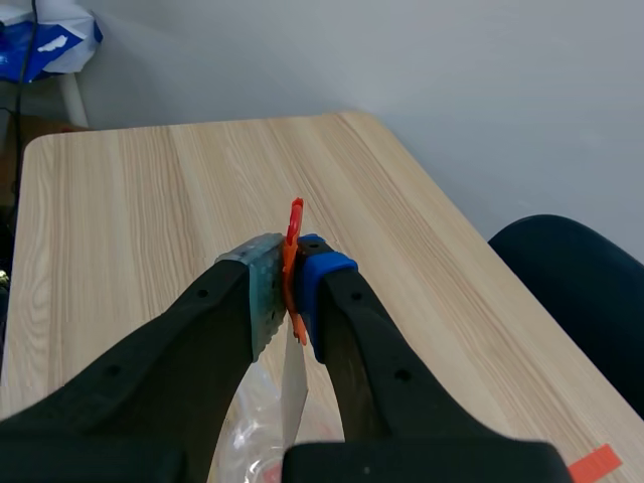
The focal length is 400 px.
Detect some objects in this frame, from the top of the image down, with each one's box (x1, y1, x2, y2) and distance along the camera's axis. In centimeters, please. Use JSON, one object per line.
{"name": "blue and white bag", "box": [0, 0, 103, 84], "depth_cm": 68.1}
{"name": "black chair", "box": [489, 215, 644, 418], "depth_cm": 49.9}
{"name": "clear plastic bag", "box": [217, 363, 343, 483], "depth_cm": 34.1}

